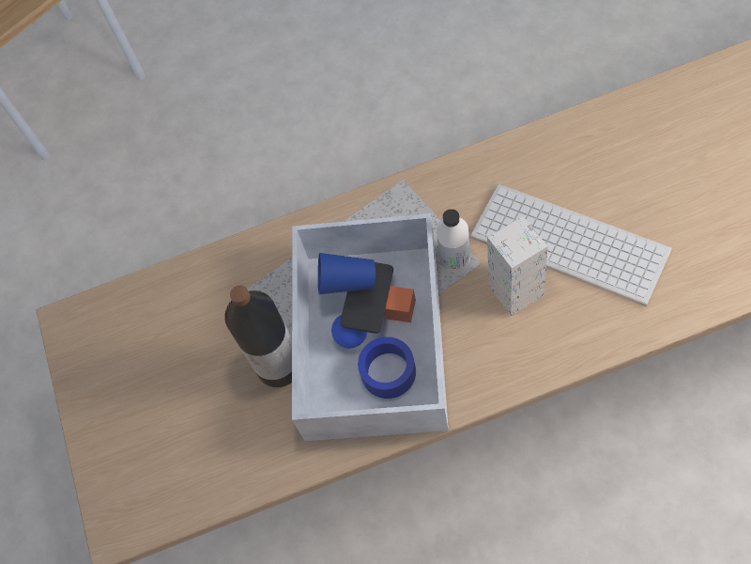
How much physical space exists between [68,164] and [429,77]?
1097 mm

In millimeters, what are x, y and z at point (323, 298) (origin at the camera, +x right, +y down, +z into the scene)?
(-101, 32, 1888)

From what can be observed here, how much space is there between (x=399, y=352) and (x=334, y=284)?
17.7cm

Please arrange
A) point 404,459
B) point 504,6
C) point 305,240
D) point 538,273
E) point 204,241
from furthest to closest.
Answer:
1. point 504,6
2. point 204,241
3. point 404,459
4. point 305,240
5. point 538,273

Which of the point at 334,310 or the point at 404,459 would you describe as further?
the point at 404,459

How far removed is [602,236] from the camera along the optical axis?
1863mm

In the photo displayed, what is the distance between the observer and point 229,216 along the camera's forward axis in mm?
2736

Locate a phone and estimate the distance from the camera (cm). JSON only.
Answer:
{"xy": [368, 303], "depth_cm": 179.4}

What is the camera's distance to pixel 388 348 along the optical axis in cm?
179.8

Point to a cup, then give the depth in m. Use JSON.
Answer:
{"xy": [344, 274], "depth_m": 1.760}

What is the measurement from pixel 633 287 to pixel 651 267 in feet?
0.176

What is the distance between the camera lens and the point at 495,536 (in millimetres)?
2258

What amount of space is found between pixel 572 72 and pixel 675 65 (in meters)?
0.290

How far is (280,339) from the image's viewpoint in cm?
167.7

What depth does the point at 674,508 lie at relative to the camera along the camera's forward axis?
2.238 metres

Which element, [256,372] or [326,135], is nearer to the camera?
[256,372]

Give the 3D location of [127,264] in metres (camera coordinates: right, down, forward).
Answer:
(-0.688, -0.048, 2.706)

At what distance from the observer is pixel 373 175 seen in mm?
2740

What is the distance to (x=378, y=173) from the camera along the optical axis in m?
2.741
